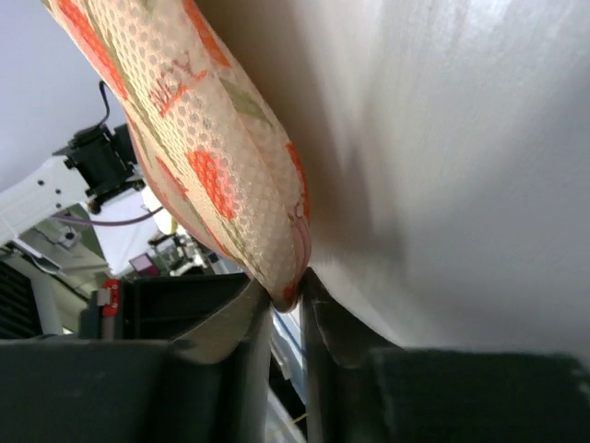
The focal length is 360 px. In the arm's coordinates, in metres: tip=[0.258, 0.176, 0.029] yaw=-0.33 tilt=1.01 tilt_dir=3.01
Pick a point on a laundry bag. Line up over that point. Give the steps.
Laundry bag: at (218, 157)
Going straight down, the gripper lands at: (327, 248)
Error right in the image ≈ -0.017 m
Error up in the image ≈ 0.061 m
Image right, in the arm's axes = (cos(yaw), sin(yaw)) = (cos(-0.33), sin(-0.33)) = (0.946, -0.324)
Image up, in the arm's axes = (-sin(yaw), cos(yaw)) = (0.324, 0.946)
Move = error right × image right + error up × image up = -0.017 × (0.946, -0.324) + 0.061 × (0.324, 0.946) = (0.004, 0.063) m
Target = tip + move = (0.258, 0.176) + (0.004, 0.063) = (0.262, 0.239) m
Distance to move = √(0.004² + 0.063²) = 0.063 m
Lined up to begin with (within 0.02 m)? 0.063 ≥ 0.02, so no
